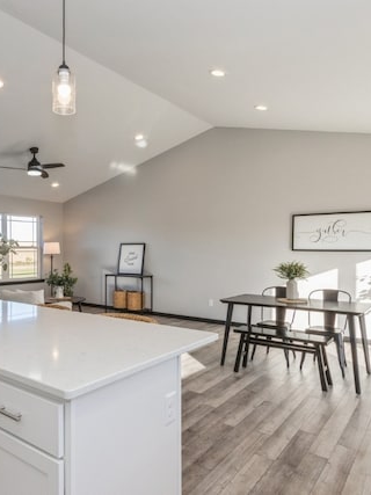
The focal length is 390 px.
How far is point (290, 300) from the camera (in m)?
4.111
